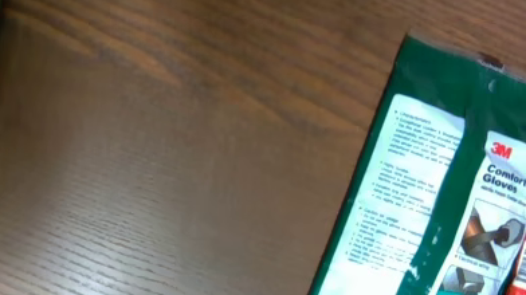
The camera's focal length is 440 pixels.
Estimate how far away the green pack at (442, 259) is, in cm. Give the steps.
True size ≈ 12.3 cm
Opposite edges: (337, 220), (504, 283)
Size in the image = √((504 − 337)² + (283 − 220)²) = 178 px
Depth = focal length × true size / size in the image = 440 × 12.3 / 178 = 30.4 cm
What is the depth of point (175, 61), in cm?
29.0
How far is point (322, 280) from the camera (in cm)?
30.1
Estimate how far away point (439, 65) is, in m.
0.293
